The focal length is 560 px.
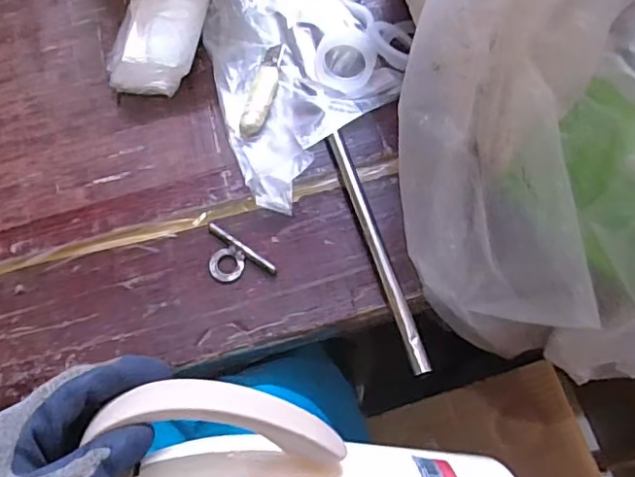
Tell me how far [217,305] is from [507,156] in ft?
0.849

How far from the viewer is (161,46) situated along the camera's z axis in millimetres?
535

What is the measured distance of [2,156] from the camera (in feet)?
1.747

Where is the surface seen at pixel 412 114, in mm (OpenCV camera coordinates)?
(67, -89, 401)

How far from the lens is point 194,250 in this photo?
49.1cm

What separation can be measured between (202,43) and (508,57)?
315 mm

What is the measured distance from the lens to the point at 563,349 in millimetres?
457

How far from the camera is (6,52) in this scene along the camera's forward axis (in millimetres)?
579

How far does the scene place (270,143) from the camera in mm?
524

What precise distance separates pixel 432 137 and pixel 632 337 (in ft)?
0.645

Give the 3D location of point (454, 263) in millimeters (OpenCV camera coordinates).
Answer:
(104, 19, 433)

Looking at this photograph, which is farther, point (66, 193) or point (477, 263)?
point (66, 193)

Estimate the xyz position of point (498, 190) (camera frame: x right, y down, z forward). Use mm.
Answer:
(131, -35, 416)

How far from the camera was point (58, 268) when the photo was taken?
488mm

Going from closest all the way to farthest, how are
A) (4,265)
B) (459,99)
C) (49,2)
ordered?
1. (459,99)
2. (4,265)
3. (49,2)

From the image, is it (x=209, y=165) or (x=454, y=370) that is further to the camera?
(x=454, y=370)

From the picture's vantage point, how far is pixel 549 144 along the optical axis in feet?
1.267

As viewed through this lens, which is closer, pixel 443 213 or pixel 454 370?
pixel 443 213

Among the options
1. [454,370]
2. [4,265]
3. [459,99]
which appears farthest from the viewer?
[454,370]

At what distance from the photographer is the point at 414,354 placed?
0.452m

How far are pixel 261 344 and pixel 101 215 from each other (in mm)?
191

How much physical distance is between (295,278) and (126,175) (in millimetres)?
190

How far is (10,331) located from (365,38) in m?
0.427
